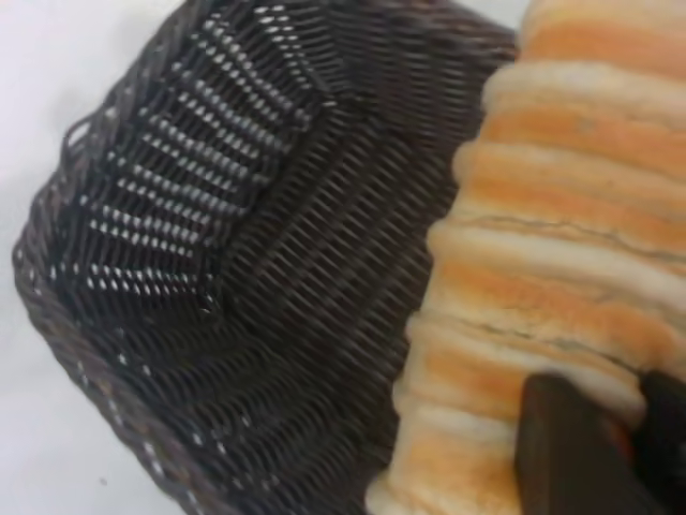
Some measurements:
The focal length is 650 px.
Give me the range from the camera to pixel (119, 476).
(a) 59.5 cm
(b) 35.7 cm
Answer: b
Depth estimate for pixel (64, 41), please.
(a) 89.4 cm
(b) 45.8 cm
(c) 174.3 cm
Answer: b
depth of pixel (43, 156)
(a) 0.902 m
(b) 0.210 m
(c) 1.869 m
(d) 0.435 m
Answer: d
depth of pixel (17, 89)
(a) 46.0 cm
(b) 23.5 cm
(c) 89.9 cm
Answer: a
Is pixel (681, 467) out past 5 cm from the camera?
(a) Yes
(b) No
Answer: a
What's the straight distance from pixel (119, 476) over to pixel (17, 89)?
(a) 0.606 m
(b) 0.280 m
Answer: b
